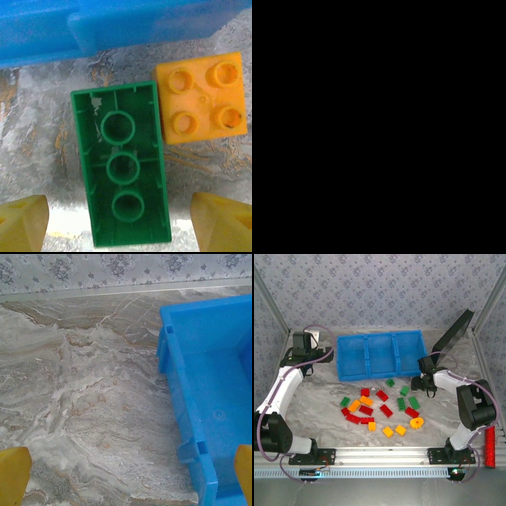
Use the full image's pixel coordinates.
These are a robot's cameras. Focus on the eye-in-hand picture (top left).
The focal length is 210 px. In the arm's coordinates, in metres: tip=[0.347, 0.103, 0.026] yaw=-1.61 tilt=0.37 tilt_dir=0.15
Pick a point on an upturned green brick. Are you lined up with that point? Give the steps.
Upturned green brick: pixel (123, 168)
Going straight down, the gripper lands at: (120, 203)
Offset right in the image ≈ 0.002 m
Offset up in the image ≈ 0.016 m
Image right, in the arm's axes = (cos(yaw), sin(yaw)) = (cos(-1.61), sin(-1.61)) = (-0.039, -0.999)
Image up, in the arm's axes = (-sin(yaw), cos(yaw)) = (0.999, -0.039)
Move = offset right * image right + offset up * image up = 0.002 * (-0.039, -0.999) + 0.016 * (0.999, -0.039) = (0.016, -0.003) m
Target = tip + move = (0.347, 0.103) + (0.016, -0.003) = (0.363, 0.100) m
Length of the move = sqrt(0.016^2 + (-0.003)^2) = 0.016 m
Lined up (within 0.02 m)? 0.016 < 0.02, so yes
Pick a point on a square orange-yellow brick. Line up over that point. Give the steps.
Square orange-yellow brick: pixel (201, 99)
Going straight down, the gripper lands at: (120, 203)
Offset right in the image ≈ 0.033 m
Offset up in the image ≈ 0.046 m
Image right, in the arm's axes = (cos(yaw), sin(yaw)) = (cos(-1.61), sin(-1.61)) = (-0.039, -0.999)
Image up, in the arm's axes = (-sin(yaw), cos(yaw)) = (0.999, -0.039)
Move = offset right * image right + offset up * image up = 0.033 * (-0.039, -0.999) + 0.046 * (0.999, -0.039) = (0.045, -0.035) m
Target = tip + move = (0.347, 0.103) + (0.045, -0.035) = (0.392, 0.068) m
Length of the move = sqrt(0.045^2 + (-0.035)^2) = 0.057 m
Lined up already (within 0.02 m)? 0.057 >= 0.02, so no
